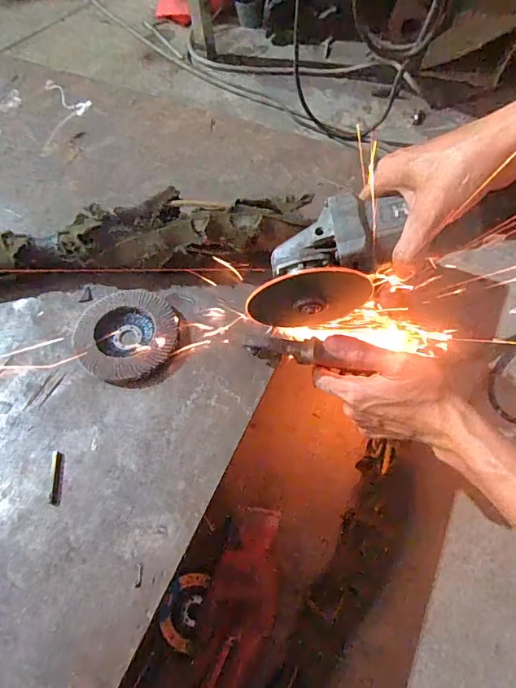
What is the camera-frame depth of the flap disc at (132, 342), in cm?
44.4
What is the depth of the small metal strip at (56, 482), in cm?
38.4
